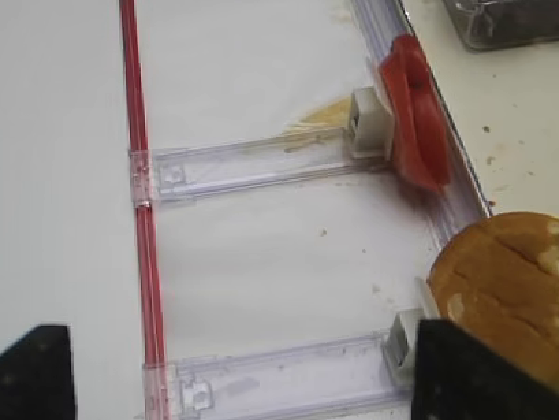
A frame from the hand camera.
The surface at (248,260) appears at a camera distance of 14.6 inches.
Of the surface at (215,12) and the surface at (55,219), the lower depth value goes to the surface at (55,219).
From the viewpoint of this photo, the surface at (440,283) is 13.2 inches away.
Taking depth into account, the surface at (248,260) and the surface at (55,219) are 4.6 inches apart.
